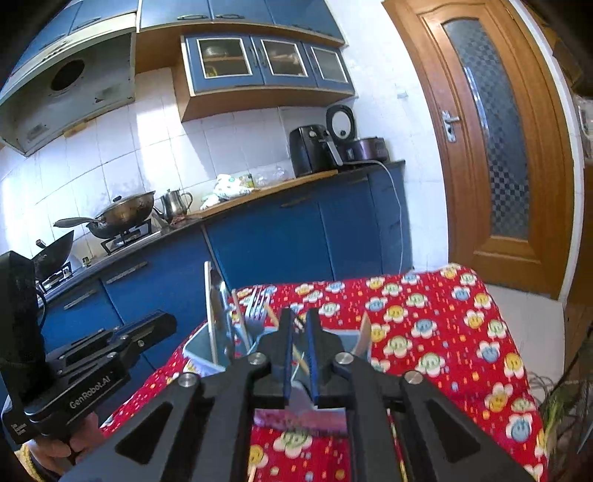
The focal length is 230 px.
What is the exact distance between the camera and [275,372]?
0.250 ft

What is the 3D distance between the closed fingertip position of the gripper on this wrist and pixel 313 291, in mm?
360

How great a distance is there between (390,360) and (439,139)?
1.276 metres

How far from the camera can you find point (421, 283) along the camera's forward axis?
39.0 cm

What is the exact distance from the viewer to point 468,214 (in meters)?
1.025

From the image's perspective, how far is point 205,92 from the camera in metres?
0.740

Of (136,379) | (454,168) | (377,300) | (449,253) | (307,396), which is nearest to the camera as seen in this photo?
(307,396)

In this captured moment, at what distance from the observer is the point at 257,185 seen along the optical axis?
1.084m

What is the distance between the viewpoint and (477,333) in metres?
0.234

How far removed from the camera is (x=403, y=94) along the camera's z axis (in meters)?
1.008

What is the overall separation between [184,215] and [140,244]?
18.18 inches

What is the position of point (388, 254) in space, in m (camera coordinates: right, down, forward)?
(0.551, -0.019, 1.300)

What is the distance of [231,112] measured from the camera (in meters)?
1.104

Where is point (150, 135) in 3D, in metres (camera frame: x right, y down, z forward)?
(-0.767, -0.636, 0.878)

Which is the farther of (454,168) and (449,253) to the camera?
(449,253)

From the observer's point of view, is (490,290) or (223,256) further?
(490,290)

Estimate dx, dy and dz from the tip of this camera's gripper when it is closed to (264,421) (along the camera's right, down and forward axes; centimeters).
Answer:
(-3.8, 14.9, 7.8)

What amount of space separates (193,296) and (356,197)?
33.28 inches

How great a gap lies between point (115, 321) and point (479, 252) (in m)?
1.755

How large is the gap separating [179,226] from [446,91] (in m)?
1.436

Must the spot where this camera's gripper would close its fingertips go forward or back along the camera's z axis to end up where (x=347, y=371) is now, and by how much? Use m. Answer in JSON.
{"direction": "back", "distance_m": 0.059}

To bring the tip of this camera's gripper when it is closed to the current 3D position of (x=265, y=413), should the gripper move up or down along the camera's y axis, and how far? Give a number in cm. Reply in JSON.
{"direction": "down", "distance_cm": 12.5}

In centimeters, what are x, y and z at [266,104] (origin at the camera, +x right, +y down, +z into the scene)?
(-18.6, -92.8, 113.8)

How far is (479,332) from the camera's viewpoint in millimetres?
233

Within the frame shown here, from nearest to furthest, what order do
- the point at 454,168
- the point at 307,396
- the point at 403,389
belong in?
the point at 403,389 < the point at 307,396 < the point at 454,168

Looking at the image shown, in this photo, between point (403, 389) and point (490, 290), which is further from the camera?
point (490, 290)

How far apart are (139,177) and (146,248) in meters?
0.611
